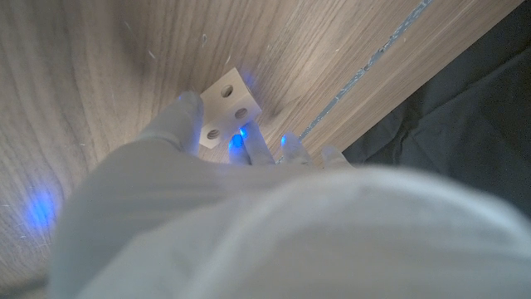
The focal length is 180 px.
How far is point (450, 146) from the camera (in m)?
0.386
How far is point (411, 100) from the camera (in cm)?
42.3
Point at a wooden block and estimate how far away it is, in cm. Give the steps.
Position in the image: (233, 109)
Opposite edges: (206, 90), (237, 129)
Size in the image = √((237 − 206)² + (129 − 90)²) = 50 px
True size ≈ 4.1 cm
Distance from the camera = focal length × true size / size in the image = 180 × 4.1 / 50 = 14.8 cm
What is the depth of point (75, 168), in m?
0.161
